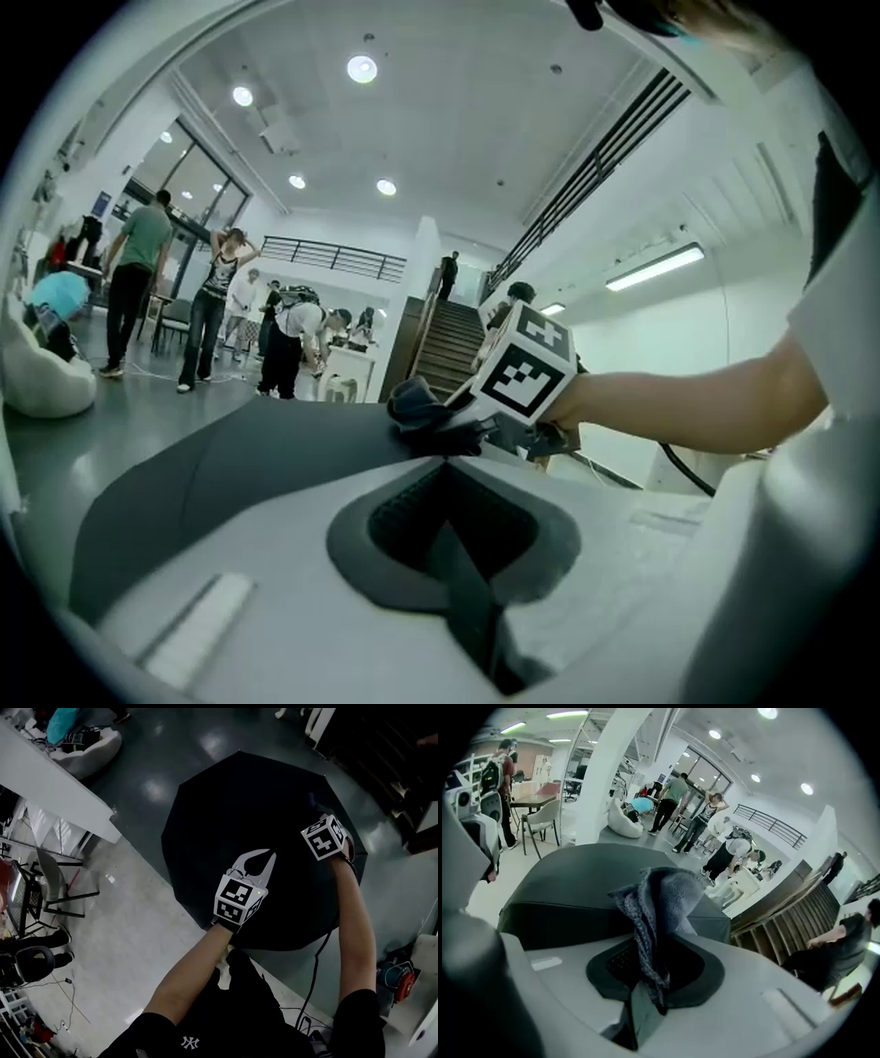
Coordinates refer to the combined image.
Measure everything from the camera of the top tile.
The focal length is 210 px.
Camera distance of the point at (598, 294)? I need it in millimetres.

Depth: 2876 mm.

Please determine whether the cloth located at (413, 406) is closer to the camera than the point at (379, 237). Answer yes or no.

yes

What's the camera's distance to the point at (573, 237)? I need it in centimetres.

Maybe 185.9 cm.

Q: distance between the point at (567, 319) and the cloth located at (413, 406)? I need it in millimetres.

They're about 4167 mm apart.

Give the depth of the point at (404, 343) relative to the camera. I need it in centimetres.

Somewhere near 155.2 cm.

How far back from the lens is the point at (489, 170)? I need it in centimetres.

398.0 cm from the camera.

